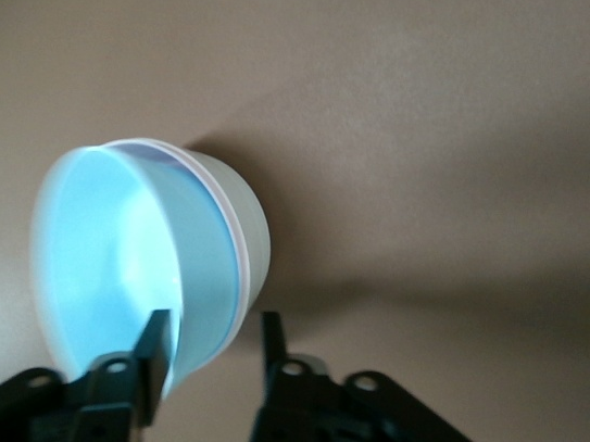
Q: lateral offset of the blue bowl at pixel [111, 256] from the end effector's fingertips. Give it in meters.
About 0.065 m left, I think.
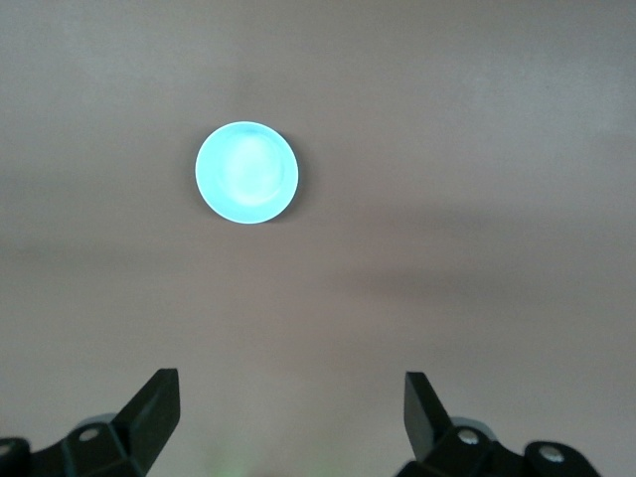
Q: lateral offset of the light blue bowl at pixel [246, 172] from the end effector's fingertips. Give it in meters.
About 0.080 m left, I think.
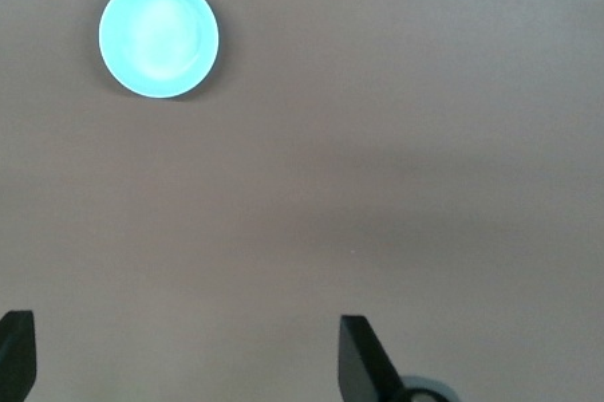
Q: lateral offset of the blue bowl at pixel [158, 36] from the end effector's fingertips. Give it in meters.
About 0.058 m left, I think.
